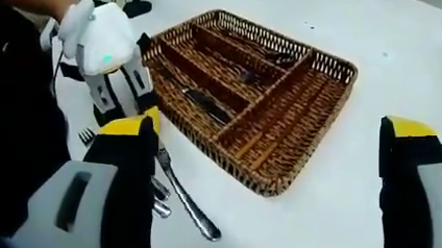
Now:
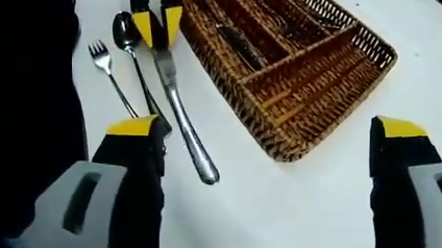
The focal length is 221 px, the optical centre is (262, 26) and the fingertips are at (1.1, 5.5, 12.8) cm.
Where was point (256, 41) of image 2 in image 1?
[221, 96]
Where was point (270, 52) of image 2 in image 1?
[235, 104]
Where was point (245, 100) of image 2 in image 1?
[220, 154]
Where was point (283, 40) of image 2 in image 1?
[244, 89]
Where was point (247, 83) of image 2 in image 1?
[219, 139]
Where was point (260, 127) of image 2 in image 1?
[239, 174]
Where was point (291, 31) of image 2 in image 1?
[252, 76]
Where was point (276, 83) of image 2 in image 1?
[248, 130]
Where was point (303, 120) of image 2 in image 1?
[280, 155]
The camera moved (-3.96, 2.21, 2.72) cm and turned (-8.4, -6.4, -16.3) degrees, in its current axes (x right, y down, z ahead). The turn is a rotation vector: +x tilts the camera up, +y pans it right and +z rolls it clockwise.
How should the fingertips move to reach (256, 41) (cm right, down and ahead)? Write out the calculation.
In image 1: (221, 96)
Lens distortion: too large to triangulate
Depth ≈ 31.9 cm
Right of the camera ≈ -0.7 cm
Down from the camera ≈ 2.1 cm
From the fingertips = (right, down, depth) - fingertips = (-0.7, 2.1, 31.9) - (1.1, 5.5, 12.8) = (-1.8, -3.4, 19.1) cm
Between the fingers? no
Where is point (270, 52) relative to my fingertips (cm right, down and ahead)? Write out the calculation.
In image 1: (235, 104)
Lens distortion: too large to triangulate
Depth ≈ 30.0 cm
Right of the camera = (x - centre x) × depth / focal length = (270 - 262) × 30.0 / 221 = 1.1 cm
Down from the camera = (y - centre y) × depth / focal length = (52 - 26) × 30.0 / 221 = 3.5 cm
From the fingertips = (right, down, depth) - fingertips = (1.1, 3.5, 30.0) - (1.1, 5.5, 12.8) = (0.0, -2.0, 17.2) cm
Between the fingers? no
